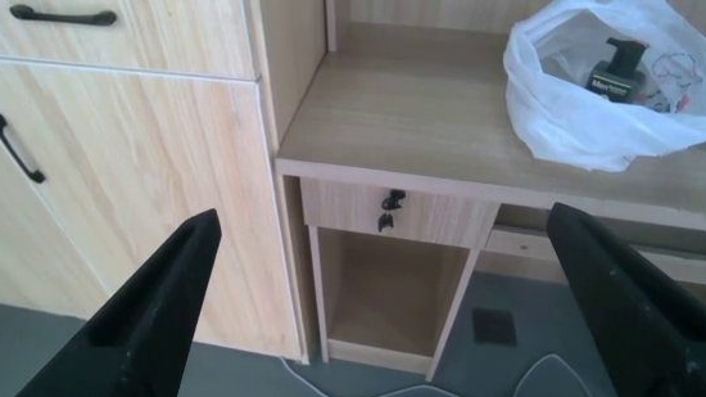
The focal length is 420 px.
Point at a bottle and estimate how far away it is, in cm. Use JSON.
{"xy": [615, 81], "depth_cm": 51.3}
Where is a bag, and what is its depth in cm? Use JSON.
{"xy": [580, 130], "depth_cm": 48.9}
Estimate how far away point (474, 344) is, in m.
1.02
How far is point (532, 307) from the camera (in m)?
1.08
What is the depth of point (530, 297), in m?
1.09
